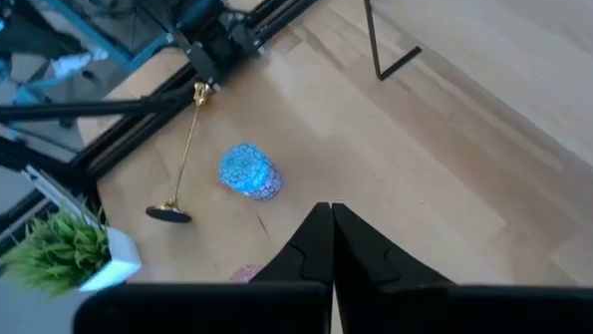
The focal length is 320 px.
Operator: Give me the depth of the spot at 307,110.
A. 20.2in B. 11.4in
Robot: A.
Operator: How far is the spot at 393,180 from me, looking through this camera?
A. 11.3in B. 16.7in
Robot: B.
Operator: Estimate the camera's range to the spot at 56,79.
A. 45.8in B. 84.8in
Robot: B.
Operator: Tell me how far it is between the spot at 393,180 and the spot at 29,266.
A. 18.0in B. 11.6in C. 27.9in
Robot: A.
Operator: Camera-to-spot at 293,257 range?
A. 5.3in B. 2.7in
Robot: B.
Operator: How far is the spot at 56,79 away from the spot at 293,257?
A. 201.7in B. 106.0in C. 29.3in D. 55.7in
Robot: B.
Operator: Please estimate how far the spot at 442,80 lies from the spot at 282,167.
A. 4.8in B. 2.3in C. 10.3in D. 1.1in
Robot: C.
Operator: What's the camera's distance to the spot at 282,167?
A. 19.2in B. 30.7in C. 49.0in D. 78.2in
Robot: A.
